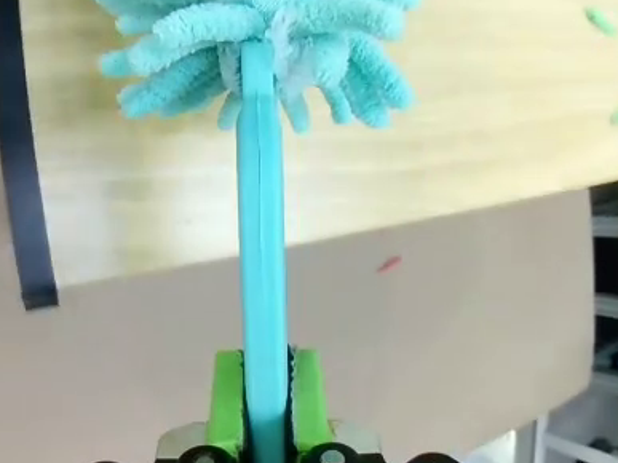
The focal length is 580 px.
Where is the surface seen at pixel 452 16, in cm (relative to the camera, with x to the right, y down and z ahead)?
(6.9, -9.9, 25.3)

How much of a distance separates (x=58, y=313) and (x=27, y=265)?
0.35m

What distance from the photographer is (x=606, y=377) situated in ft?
5.94

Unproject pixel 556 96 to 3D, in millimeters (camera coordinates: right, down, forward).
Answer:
(136, -72, 291)

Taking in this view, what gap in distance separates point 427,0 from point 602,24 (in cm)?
15.0

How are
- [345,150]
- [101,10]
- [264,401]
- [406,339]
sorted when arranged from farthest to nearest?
[406,339] → [345,150] → [101,10] → [264,401]

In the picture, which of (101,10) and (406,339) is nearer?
(101,10)

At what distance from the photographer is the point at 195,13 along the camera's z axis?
11.2cm

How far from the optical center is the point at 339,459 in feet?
0.35

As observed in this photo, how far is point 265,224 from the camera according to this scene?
0.12 metres

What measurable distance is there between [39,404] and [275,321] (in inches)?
18.16

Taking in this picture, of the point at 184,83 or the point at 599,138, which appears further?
the point at 599,138

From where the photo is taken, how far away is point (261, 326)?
0.12 meters

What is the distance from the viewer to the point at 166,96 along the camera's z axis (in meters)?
0.13

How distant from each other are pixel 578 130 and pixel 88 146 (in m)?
0.26

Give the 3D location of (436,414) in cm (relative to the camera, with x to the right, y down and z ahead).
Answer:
(16.9, 23.4, 71.6)

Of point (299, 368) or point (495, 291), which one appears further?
point (495, 291)

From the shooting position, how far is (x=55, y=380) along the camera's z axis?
0.49m

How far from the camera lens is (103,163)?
0.18 metres

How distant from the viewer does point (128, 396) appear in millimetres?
529

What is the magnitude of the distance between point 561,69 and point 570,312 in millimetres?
642

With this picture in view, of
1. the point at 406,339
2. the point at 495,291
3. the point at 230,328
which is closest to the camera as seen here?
the point at 230,328

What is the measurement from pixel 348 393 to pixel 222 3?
22.98 inches
